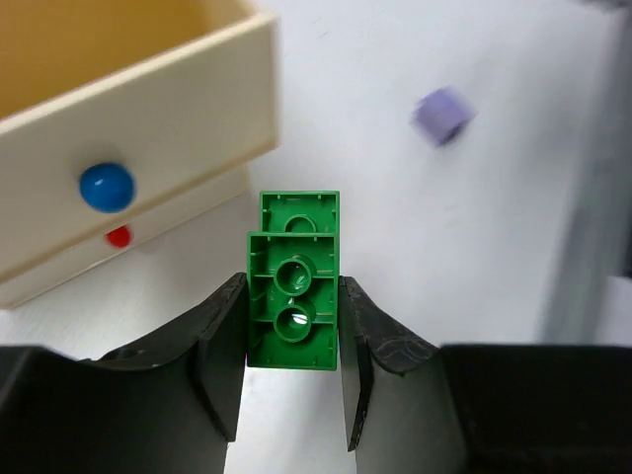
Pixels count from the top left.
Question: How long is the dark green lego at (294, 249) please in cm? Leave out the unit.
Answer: 6.6

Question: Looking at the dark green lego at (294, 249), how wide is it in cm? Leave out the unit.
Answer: 3.1

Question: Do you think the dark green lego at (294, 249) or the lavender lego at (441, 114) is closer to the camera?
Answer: dark green lego

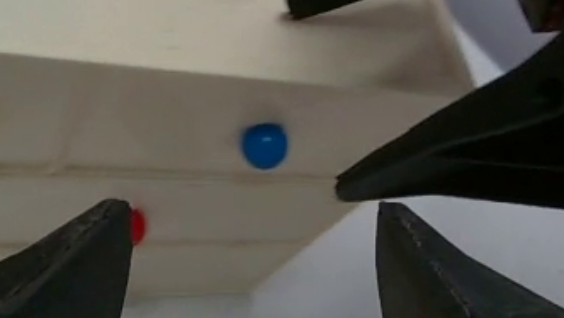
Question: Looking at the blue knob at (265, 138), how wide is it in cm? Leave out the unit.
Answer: 1.8

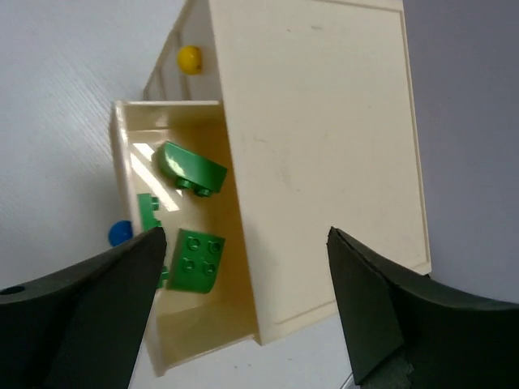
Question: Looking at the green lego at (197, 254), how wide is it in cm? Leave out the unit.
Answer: 3.3

